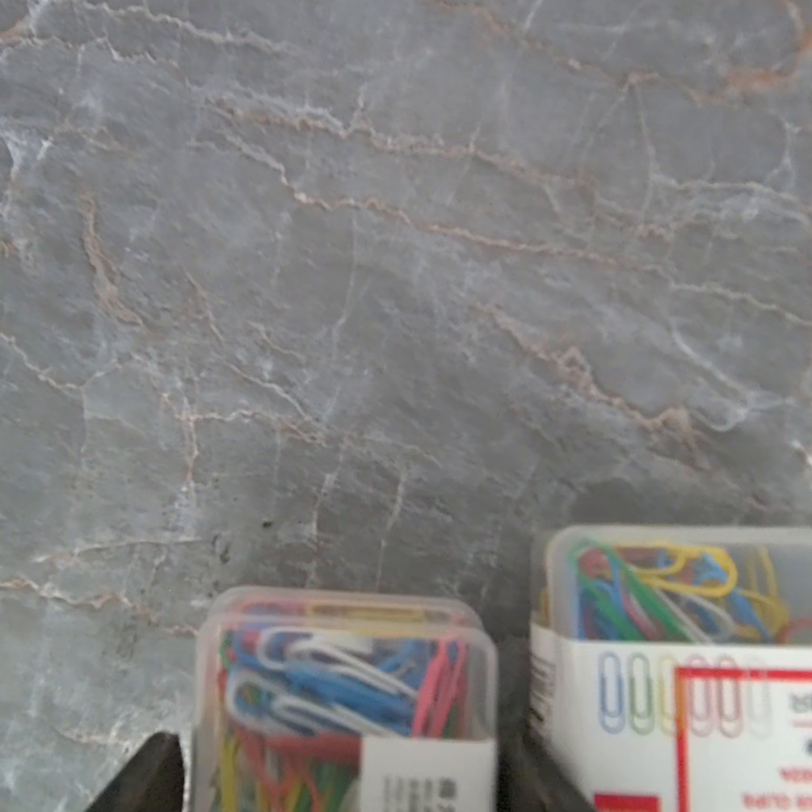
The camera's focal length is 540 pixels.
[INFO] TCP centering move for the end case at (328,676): Left: 2 millimetres / up: 22 millimetres.
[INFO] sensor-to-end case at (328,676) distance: 81 millimetres.
